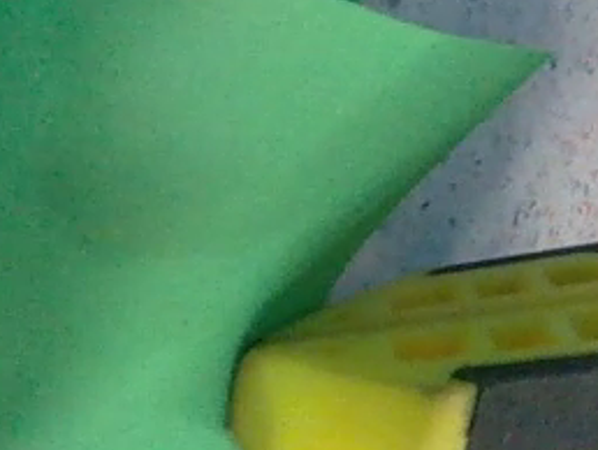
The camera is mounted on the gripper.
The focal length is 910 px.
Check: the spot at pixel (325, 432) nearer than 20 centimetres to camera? Yes
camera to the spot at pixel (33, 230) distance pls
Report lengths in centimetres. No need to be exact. 9 centimetres
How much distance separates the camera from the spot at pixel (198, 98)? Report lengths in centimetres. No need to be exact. 10 centimetres
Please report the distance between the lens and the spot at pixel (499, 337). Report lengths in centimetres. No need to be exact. 12 centimetres
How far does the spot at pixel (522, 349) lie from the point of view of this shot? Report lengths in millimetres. 122 millimetres
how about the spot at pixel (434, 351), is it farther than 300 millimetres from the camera No
